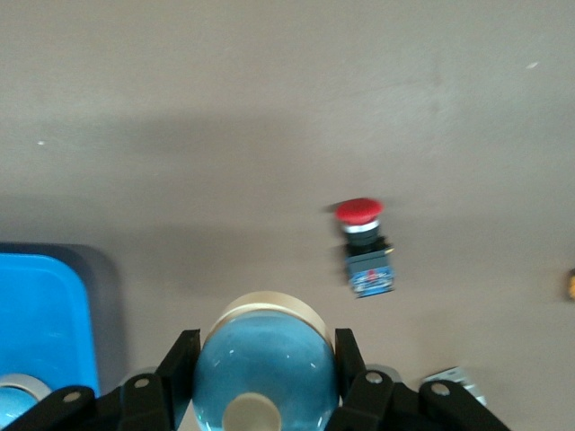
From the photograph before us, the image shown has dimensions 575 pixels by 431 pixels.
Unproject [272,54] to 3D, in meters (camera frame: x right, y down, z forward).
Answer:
(-0.013, -0.127, 0.271)

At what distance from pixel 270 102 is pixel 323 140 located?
5.3 centimetres

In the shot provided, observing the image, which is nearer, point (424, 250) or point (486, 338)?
point (424, 250)

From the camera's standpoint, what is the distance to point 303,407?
122mm

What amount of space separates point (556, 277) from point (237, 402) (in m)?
0.335

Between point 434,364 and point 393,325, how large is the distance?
2.50 inches

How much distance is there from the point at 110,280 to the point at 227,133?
0.176m

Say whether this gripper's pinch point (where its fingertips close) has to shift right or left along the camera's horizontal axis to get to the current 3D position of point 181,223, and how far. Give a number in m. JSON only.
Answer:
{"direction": "left", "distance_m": 0.085}

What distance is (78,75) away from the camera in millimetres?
275

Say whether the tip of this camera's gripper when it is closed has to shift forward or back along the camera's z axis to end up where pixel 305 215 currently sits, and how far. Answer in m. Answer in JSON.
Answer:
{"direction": "forward", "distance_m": 0.141}

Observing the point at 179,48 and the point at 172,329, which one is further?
the point at 172,329

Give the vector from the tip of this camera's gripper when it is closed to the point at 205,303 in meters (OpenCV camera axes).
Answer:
(-0.069, 0.023, 0.164)

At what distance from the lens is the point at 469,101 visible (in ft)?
0.920

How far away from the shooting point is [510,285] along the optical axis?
32.3 centimetres

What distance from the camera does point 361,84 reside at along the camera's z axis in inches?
10.91

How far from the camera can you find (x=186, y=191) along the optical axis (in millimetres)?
300

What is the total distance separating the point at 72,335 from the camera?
0.334 m

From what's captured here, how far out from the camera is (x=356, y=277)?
28.9 centimetres

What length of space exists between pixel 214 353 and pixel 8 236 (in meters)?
0.290

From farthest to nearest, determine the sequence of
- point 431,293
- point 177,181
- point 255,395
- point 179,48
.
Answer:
point 431,293 → point 177,181 → point 179,48 → point 255,395

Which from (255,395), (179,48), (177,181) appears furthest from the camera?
(177,181)

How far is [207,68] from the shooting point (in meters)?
0.274

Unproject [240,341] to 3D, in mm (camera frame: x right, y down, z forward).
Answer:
(-18, 46, 129)

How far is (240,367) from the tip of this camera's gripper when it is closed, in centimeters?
4.2

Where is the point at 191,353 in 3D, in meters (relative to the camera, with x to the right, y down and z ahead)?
(-0.040, 0.056, 0.141)

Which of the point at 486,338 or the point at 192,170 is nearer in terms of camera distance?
the point at 192,170

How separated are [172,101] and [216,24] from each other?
68mm
